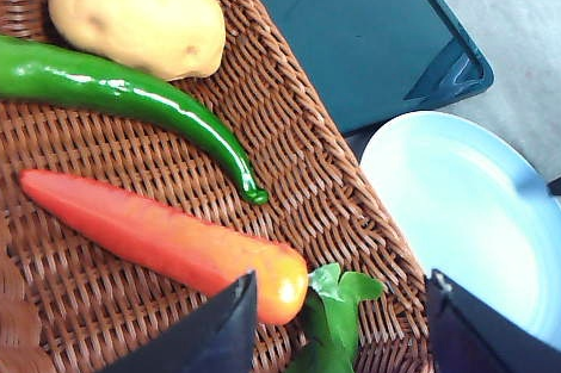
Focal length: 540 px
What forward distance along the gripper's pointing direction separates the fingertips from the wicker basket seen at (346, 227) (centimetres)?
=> 15.4 cm or so.
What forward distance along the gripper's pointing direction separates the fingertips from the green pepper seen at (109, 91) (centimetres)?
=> 16.2 cm or so.
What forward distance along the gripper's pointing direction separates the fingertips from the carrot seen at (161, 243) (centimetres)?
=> 10.5 cm or so.
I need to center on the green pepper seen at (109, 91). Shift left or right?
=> The green pepper seen at (109, 91)? left.
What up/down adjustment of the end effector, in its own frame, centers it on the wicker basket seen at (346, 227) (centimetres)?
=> Move 5.7 cm down.
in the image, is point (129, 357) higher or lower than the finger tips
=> In the image, point (129, 357) appears lower than the finger tips.
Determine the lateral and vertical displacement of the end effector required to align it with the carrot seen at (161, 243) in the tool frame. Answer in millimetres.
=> You'd move 82 mm left and 41 mm down.
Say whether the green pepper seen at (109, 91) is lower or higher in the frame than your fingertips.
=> The green pepper seen at (109, 91) is higher in the frame.
